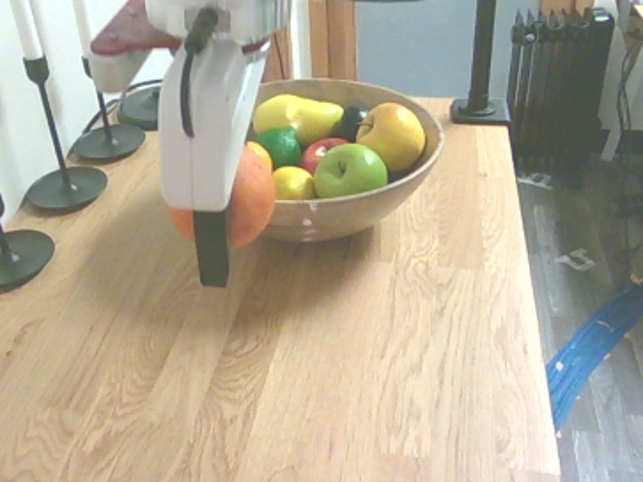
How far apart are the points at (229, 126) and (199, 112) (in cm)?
2.2
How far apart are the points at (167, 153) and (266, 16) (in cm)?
9.7
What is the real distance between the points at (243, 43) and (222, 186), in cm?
9.1
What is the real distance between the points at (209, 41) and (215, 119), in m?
0.050
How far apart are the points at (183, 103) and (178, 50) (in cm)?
4.7
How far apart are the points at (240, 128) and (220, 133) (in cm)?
5.8
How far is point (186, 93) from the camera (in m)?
0.337
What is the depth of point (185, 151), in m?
0.358
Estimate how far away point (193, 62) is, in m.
0.343
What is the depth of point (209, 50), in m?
0.374
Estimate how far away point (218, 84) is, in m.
0.349
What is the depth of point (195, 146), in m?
0.356
